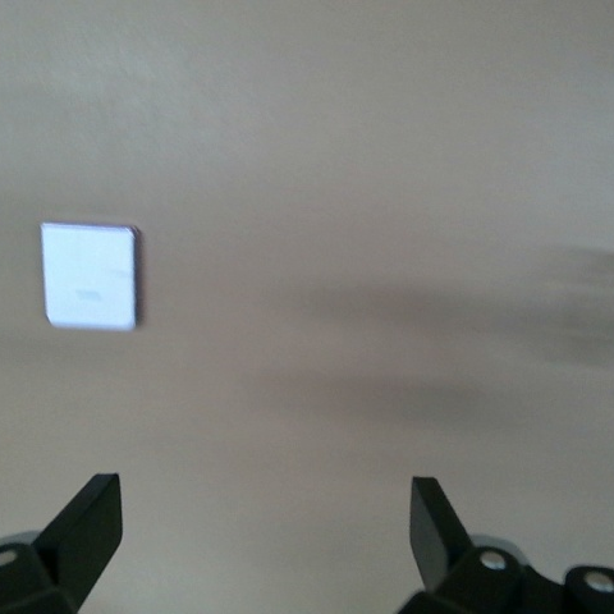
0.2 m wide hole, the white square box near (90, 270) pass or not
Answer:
Yes
